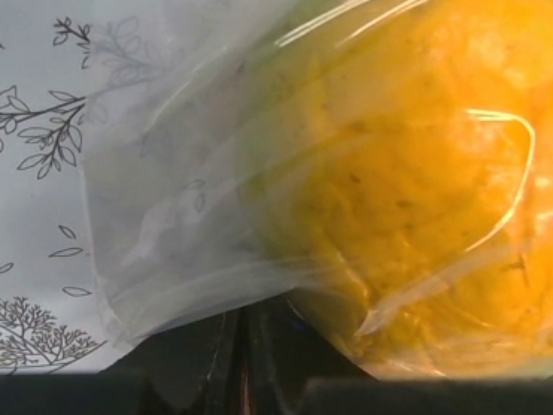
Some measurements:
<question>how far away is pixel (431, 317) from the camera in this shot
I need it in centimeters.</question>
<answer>10.3 centimeters.</answer>
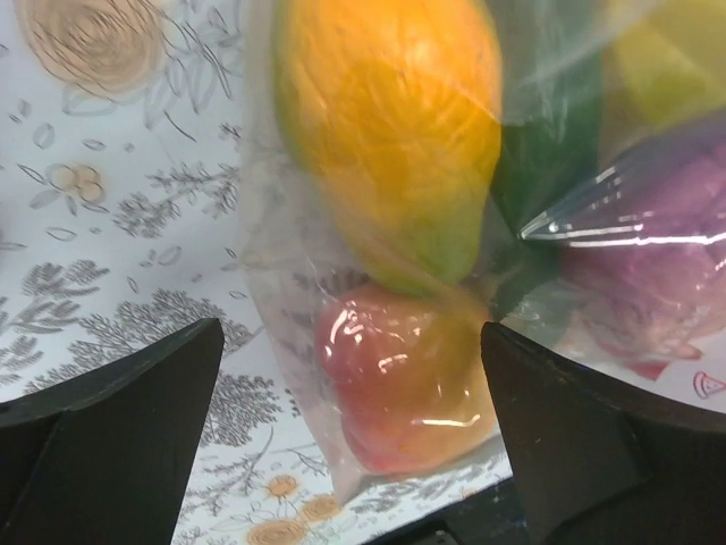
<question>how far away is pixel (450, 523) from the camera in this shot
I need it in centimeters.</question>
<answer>33.2 centimeters.</answer>
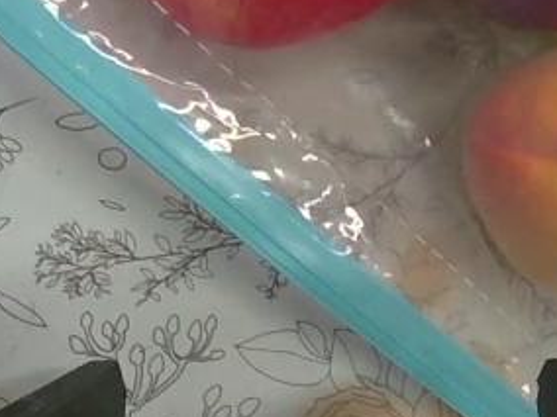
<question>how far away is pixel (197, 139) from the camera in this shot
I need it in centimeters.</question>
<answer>16.2 centimeters.</answer>
